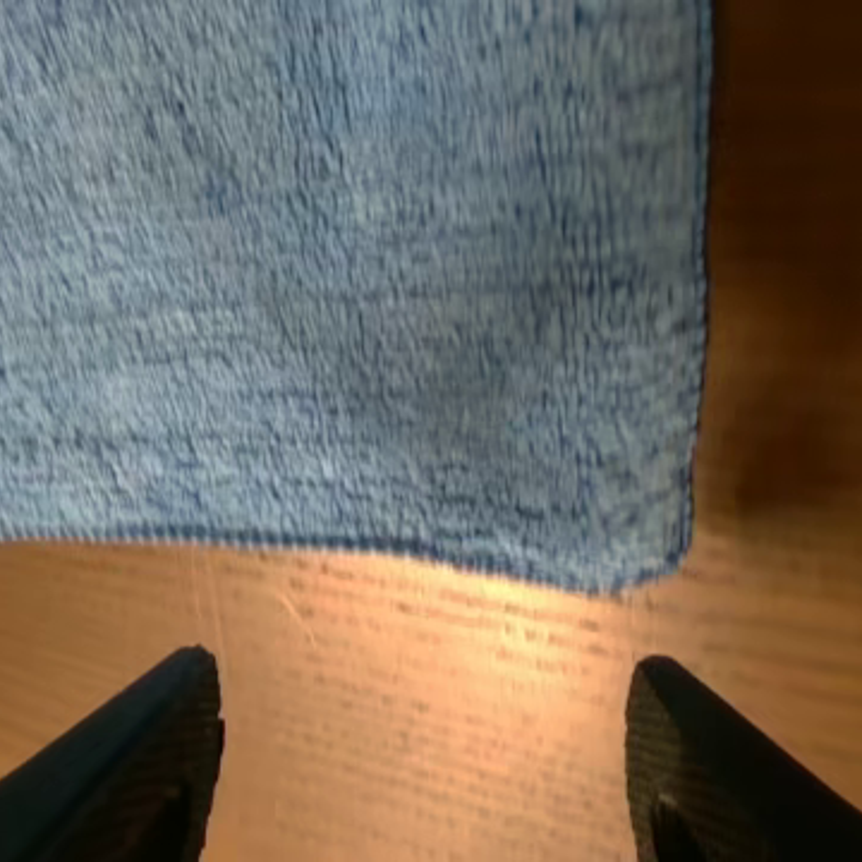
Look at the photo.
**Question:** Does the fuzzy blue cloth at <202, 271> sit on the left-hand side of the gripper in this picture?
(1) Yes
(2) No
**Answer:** 1

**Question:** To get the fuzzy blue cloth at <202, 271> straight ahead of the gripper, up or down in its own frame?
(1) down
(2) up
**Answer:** 2

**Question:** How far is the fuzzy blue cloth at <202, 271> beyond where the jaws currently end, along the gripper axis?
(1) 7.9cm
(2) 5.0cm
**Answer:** 2

